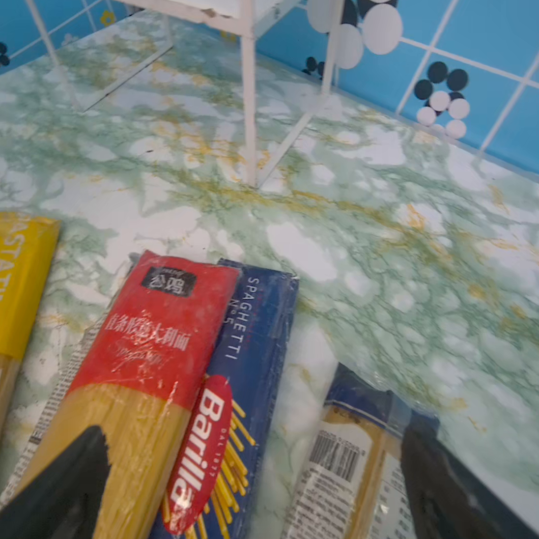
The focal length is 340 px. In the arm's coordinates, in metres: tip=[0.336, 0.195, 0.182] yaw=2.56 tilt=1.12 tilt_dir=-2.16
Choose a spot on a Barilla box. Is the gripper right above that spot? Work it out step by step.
Barilla box: pixel (258, 321)
Going straight down, the gripper lands at: (247, 488)
Error right in the image ~ 0.010 m
Error up in the image ~ 0.102 m
Image right, in the arm's axes = (cos(yaw), sin(yaw)) = (cos(2.56), sin(2.56)) = (-0.836, 0.549)
Image up, in the arm's axes = (-sin(yaw), cos(yaw)) = (-0.549, -0.836)
Move = error right * image right + error up * image up = 0.010 * (-0.836, 0.549) + 0.102 * (-0.549, -0.836) = (-0.064, -0.080) m
Target = tip + move = (0.336, 0.195) + (-0.064, -0.080) = (0.272, 0.115) m
Distance to move = sqrt((-0.064)**2 + (-0.080)**2) = 0.102 m
Lined up (within 0.02 m)? 0.102 >= 0.02, so no
